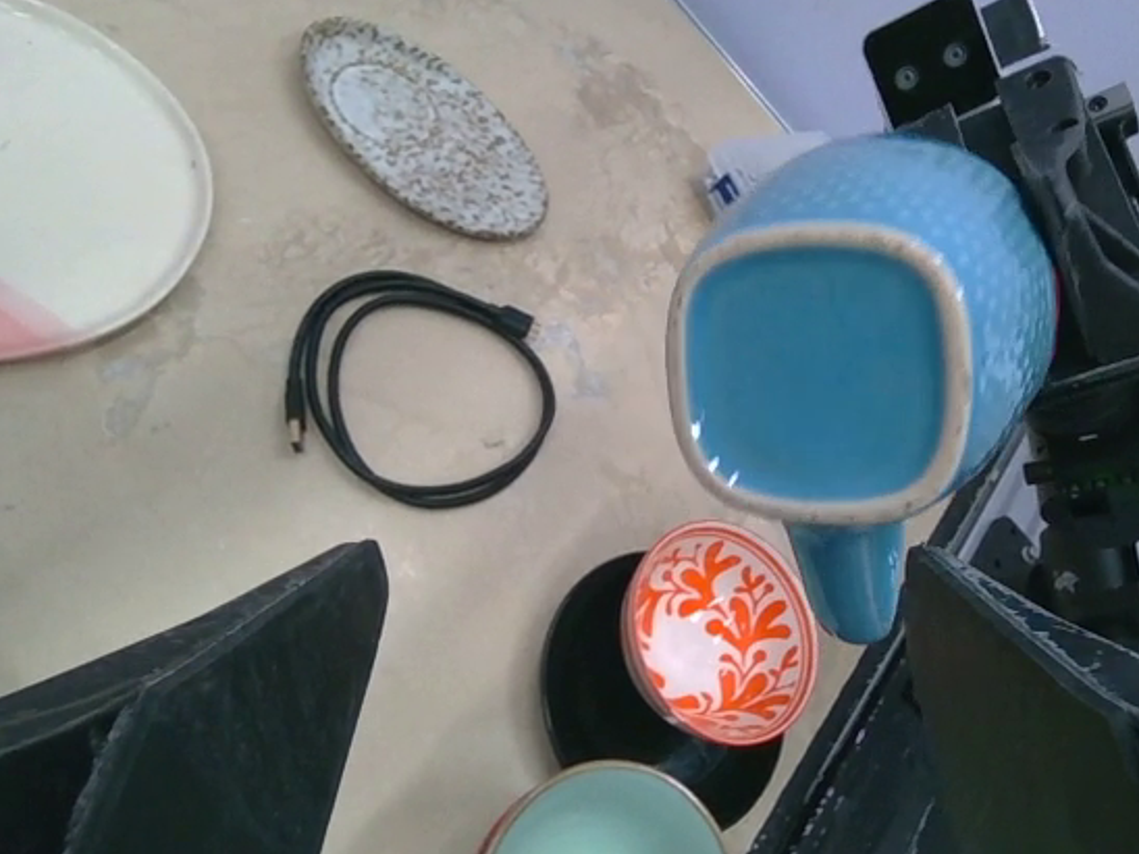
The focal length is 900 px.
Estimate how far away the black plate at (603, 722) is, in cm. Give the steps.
Physical span ≈ 14.4 cm
Edge pixels: (560, 605), (726, 826)
Apparent span = √((726 - 560)² + (826 - 605)²) = 276 px
Distance = focal length · physical span / apparent span = 900 · 14.4 / 276 = 47.0 cm
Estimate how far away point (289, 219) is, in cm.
49.0
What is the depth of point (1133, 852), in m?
0.072
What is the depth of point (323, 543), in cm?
42.9
